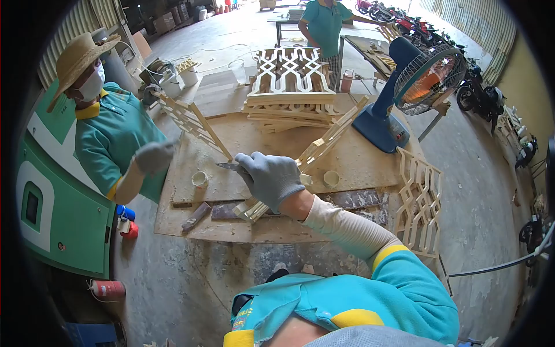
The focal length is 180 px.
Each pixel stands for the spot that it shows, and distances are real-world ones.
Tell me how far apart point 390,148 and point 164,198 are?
103.4 cm

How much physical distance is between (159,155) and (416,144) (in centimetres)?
108.8

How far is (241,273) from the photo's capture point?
122.0 centimetres

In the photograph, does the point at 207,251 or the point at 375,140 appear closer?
the point at 375,140

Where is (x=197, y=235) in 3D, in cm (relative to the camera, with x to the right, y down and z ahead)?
(-33.3, 21.8, 56.6)

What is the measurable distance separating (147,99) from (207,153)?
410 mm

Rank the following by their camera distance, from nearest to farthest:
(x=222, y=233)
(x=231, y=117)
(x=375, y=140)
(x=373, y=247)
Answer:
(x=373, y=247)
(x=222, y=233)
(x=375, y=140)
(x=231, y=117)

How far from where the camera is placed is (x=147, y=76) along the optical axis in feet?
7.63

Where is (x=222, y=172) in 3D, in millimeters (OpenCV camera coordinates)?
(-269, -13, 693)

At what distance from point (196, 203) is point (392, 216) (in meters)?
0.78

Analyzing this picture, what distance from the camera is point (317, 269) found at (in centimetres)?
122.7

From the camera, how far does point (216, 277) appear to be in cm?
118.3

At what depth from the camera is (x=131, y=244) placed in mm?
1196

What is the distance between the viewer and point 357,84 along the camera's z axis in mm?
2054

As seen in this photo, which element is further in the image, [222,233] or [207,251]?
[207,251]

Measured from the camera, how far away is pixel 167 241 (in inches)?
51.54

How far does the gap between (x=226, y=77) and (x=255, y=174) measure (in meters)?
0.93

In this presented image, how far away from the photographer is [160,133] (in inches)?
25.83

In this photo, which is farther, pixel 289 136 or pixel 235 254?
pixel 235 254

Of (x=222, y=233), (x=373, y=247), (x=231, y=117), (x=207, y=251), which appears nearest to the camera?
(x=373, y=247)

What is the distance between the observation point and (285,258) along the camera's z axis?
4.217ft

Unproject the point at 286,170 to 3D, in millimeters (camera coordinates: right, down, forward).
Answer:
(-3, -10, 299)

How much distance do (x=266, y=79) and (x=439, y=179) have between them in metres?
0.96
